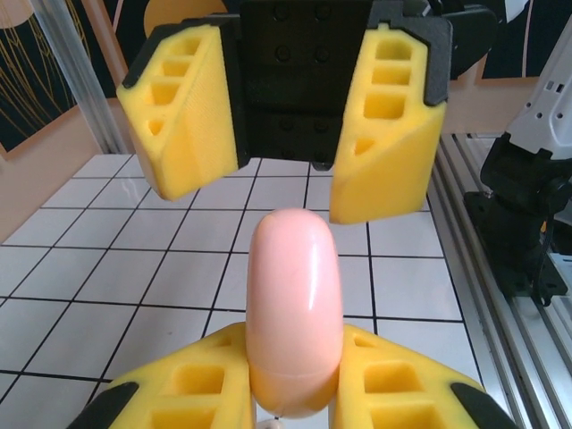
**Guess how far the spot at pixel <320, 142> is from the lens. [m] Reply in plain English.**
The distance between the lens and the spot at pixel <320, 142> is 0.162 metres.

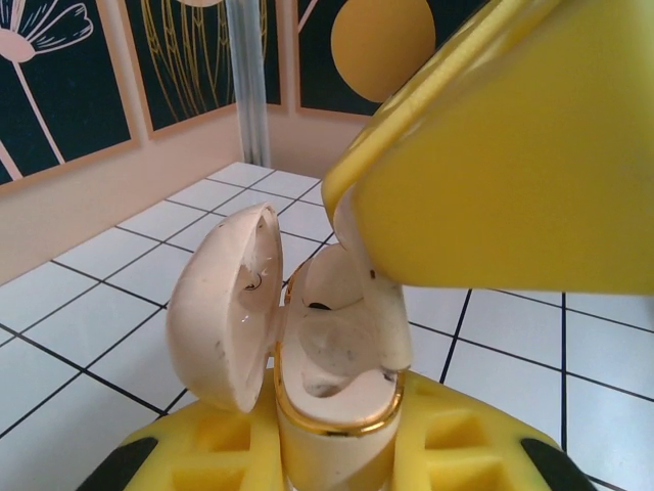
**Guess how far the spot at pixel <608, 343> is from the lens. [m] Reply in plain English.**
The distance between the lens and the spot at pixel <608, 343> is 0.404 metres.

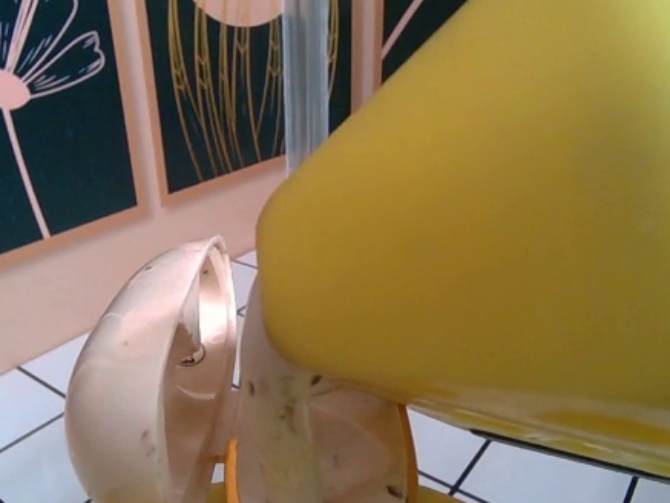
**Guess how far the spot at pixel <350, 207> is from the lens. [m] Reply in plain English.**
The distance between the lens and the spot at pixel <350, 207> is 0.047 metres.

